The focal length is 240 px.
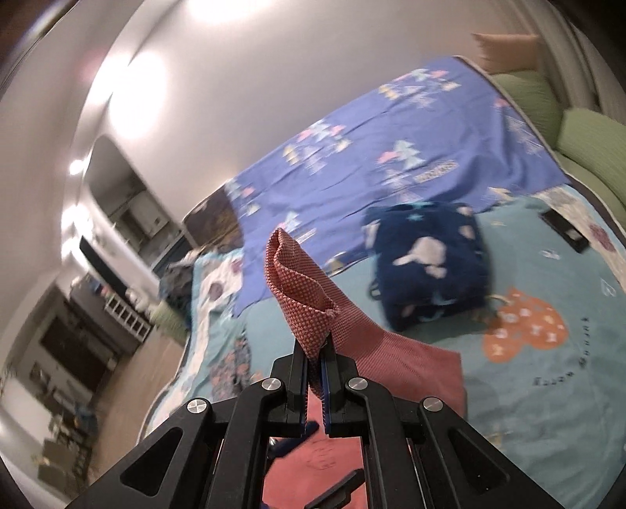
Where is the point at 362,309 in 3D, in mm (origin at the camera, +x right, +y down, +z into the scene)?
(101, 71, 491)

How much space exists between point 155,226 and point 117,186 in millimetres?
954

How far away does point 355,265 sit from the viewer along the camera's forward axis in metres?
0.663

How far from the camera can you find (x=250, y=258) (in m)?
1.162

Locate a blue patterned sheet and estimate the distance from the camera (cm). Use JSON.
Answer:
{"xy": [391, 156], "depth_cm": 82.0}

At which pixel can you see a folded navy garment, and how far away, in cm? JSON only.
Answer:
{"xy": [426, 254], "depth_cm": 35.8}

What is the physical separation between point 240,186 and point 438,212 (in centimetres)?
111.7

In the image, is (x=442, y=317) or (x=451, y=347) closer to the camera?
(x=451, y=347)

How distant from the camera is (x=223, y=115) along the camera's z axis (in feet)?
3.611

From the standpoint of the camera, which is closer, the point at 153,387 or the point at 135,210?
the point at 153,387

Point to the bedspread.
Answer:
(548, 390)

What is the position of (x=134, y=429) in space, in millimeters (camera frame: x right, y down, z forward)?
(-1920, 1654, 1623)

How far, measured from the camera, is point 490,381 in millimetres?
237

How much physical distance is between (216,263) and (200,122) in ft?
2.927

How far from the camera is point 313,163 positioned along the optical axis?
1.044 meters

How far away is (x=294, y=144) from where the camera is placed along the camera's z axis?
109.9 cm

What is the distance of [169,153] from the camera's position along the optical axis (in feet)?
4.263

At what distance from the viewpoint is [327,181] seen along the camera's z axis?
38.80 inches

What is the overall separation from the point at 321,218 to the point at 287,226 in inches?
8.04

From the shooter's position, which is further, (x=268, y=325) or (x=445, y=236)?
(x=268, y=325)

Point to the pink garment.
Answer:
[300,289]
